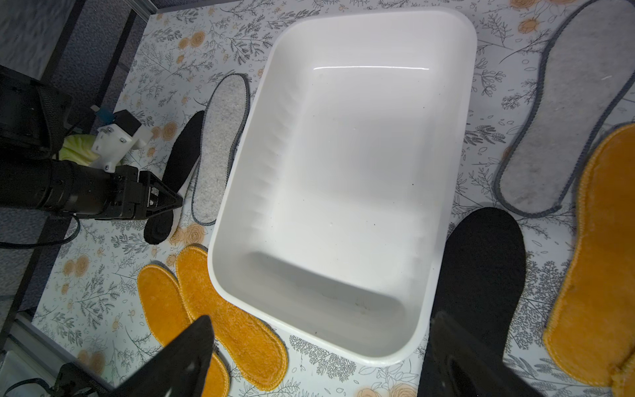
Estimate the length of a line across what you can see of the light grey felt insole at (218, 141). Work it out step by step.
Real span: about 26.5 cm
Opposite edges: (196, 221), (237, 74)
Span in pixels = sqrt((237 - 196)^2 + (221 - 74)^2) = 153 px
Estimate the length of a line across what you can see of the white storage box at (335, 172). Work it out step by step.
Real span: about 24.8 cm
Opposite edges: (237, 153), (452, 195)
Span in pixels = sqrt((452 - 237)^2 + (195 - 153)^2) = 219 px
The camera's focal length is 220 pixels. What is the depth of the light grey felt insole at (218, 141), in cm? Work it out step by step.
Distance = focal length * real span / span in pixels = 220 * 26.5 / 153 = 38.1 cm
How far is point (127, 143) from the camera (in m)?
0.323
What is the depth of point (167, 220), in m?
0.383
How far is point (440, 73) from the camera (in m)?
0.283
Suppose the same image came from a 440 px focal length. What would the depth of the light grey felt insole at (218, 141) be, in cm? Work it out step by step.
Distance = focal length * real span / span in pixels = 440 * 26.5 / 153 = 76.2 cm
